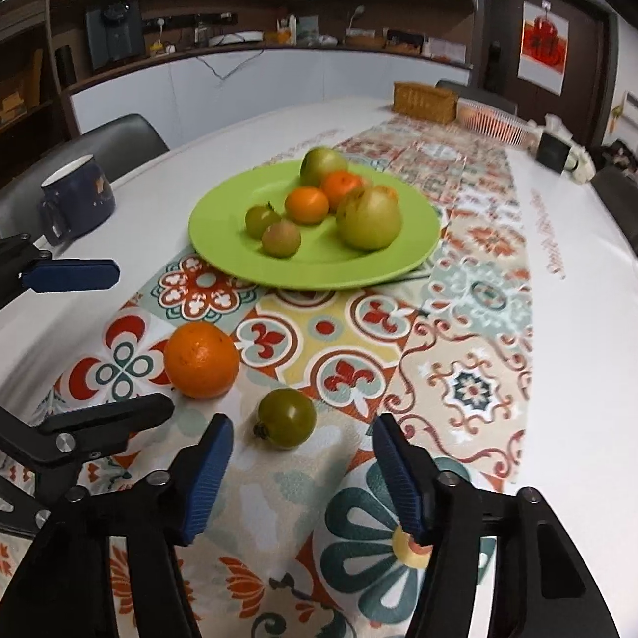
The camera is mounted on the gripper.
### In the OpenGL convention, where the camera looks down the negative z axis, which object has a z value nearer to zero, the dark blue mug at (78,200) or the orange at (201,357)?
The orange

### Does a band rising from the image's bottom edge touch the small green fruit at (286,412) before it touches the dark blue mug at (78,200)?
Yes

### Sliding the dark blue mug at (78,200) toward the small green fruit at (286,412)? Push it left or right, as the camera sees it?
Right

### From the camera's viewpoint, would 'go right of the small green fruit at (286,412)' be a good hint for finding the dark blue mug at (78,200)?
No

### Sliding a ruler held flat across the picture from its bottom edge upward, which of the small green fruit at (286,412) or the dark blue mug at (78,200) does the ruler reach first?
The small green fruit

